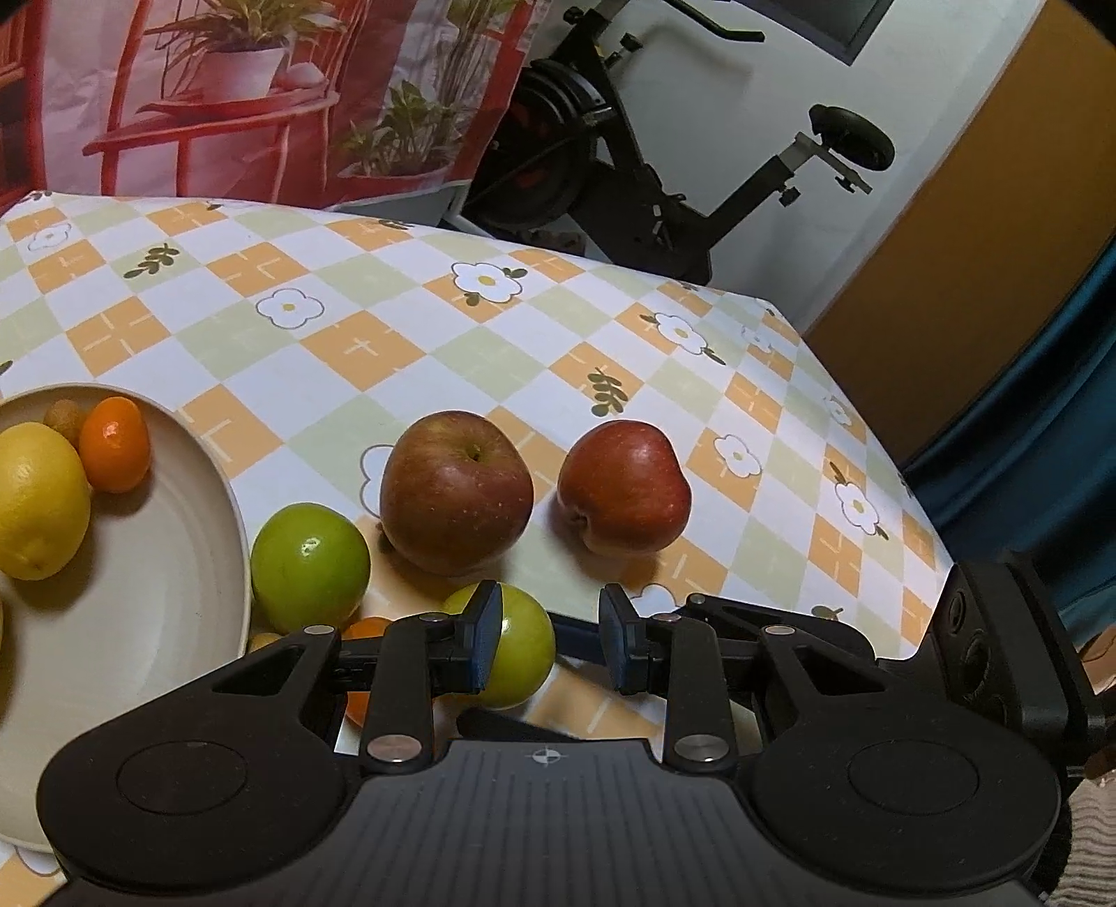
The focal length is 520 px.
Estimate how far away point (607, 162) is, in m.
1.158
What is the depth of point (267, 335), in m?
0.265
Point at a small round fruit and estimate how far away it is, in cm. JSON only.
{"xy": [312, 561], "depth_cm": 16.1}
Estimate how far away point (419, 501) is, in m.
0.186
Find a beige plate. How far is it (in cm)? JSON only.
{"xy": [148, 605], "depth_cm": 15.3}
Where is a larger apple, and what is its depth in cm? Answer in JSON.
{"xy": [455, 492], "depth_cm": 18.9}
